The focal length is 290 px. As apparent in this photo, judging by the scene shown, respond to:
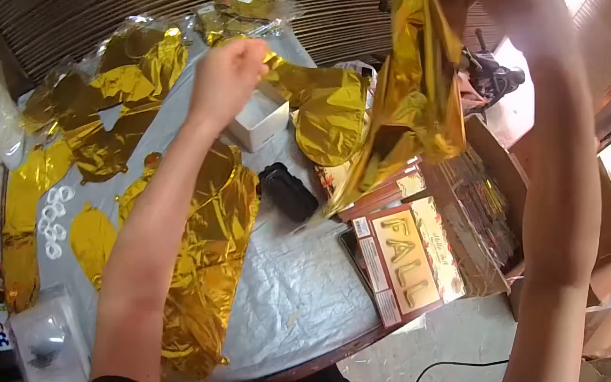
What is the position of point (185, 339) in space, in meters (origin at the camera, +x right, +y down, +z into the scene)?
(-0.189, 0.238, 0.389)

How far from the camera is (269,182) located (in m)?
0.497

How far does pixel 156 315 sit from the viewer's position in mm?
273

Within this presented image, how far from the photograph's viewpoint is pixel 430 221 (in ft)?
1.591

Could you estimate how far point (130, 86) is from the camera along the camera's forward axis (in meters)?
0.549

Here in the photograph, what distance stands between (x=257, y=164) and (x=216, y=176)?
79 millimetres

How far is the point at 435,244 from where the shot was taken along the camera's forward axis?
471 mm

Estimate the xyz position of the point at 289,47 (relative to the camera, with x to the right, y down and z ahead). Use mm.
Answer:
(-40, -340, 634)

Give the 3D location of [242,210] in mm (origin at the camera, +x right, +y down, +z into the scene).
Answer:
(-106, 33, 485)

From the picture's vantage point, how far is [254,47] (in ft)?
1.070

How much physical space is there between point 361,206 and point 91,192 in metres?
0.517

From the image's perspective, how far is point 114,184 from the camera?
1.571ft

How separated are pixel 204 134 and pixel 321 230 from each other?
0.269 metres

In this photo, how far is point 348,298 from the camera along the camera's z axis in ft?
1.450

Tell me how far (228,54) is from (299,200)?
273 mm

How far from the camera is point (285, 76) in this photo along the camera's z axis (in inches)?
23.77

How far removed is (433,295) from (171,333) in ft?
1.417

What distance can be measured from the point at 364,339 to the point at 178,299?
0.987 feet
